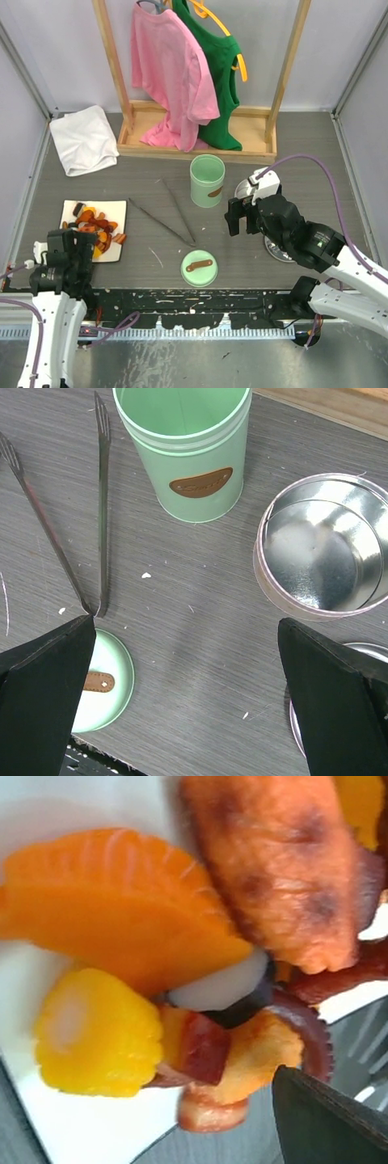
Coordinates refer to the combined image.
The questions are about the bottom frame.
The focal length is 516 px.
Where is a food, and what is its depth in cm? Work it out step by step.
Pixel: (233, 895)
Edges: (214, 883), (341, 812)
Size in pixels = sqrt((341 - 214)^2 + (883 - 812)^2) = 145 px
Real size: about 3.7 cm
Distance = focal length * real size / size in pixels = 516 * 3.7 / 145 = 13.2 cm
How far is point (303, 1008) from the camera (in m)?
0.184
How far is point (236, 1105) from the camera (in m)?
0.218
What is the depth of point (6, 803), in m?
0.121
